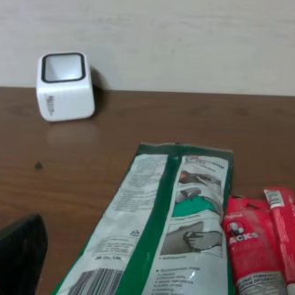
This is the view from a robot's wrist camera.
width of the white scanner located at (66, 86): 0.09 m
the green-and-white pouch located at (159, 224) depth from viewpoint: 0.27 m
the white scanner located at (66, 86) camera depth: 0.47 m
